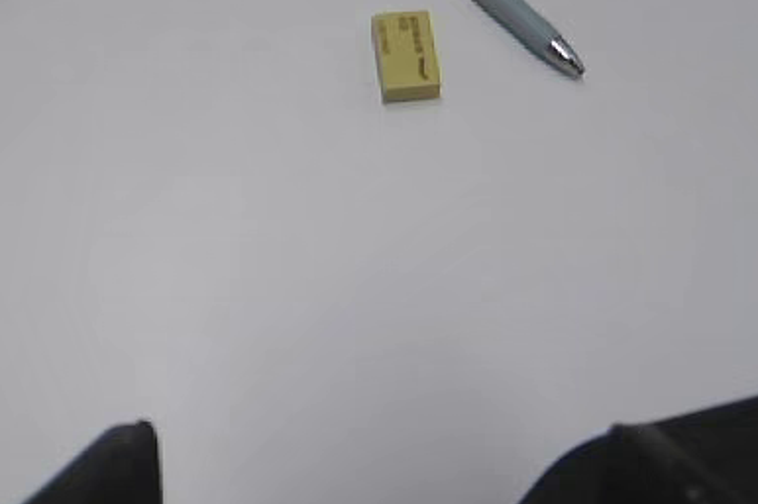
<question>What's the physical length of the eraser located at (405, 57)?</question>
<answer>about 0.034 m</answer>
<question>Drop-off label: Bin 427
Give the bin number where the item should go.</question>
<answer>Bin 427</answer>
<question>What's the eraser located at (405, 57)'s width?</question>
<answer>about 0.022 m</answer>
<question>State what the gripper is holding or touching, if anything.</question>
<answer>The gripper doesn't appear to be holding or touching any object.</answer>
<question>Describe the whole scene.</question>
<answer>A small yellowish block with dark printing, which looks like an eraser, lies on a plain white surface near the top of the view. To its right is the tip end of a grey-blue pen, cut off by the top edge. Dark gripper parts show in the two lower corners.</answer>
